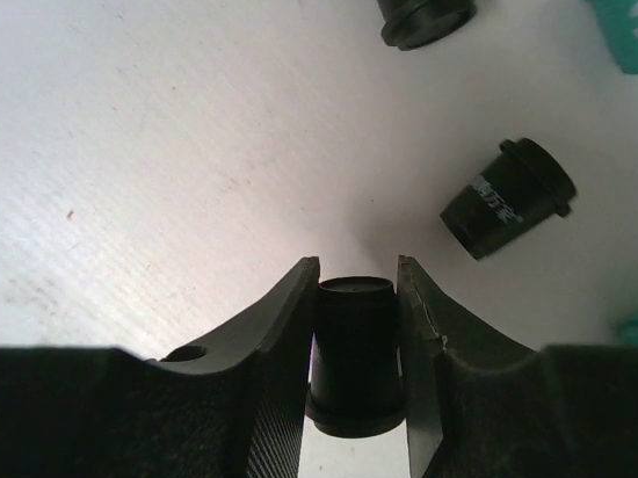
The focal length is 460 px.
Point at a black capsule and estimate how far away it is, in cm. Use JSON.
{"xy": [355, 354], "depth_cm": 12.7}
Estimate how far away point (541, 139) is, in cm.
18.9
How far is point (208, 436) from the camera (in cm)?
5.0
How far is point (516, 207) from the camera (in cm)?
16.2
